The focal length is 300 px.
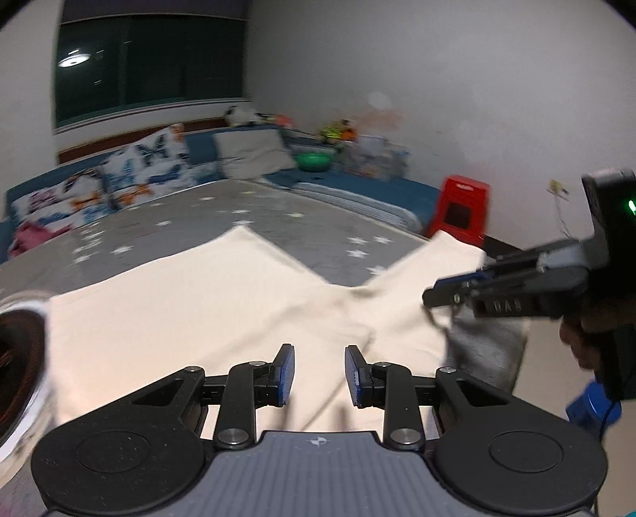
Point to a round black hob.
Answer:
[16, 358]

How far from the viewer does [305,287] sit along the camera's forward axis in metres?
0.285

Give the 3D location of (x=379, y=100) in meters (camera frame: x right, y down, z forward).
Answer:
(0.448, -1.361, 1.919)

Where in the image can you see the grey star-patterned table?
[278, 215]

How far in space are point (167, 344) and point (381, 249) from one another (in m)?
0.279

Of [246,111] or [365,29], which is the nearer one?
[365,29]

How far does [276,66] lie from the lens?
231.9 cm

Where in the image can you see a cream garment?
[191, 310]

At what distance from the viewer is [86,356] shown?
18.3 centimetres

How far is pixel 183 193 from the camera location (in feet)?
1.902

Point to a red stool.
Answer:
(461, 207)

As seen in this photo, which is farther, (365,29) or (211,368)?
(365,29)

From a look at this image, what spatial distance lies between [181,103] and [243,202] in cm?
238.4

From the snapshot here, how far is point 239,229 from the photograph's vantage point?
1.242ft

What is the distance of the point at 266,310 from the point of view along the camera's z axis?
0.253 meters

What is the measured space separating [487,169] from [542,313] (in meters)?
1.956

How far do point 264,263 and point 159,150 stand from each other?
1.754 meters

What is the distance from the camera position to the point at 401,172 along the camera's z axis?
2.006 meters

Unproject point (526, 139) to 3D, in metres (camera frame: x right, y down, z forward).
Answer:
(1.309, -0.892, 1.382)

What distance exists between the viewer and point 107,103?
1.698m

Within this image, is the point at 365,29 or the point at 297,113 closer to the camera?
the point at 365,29
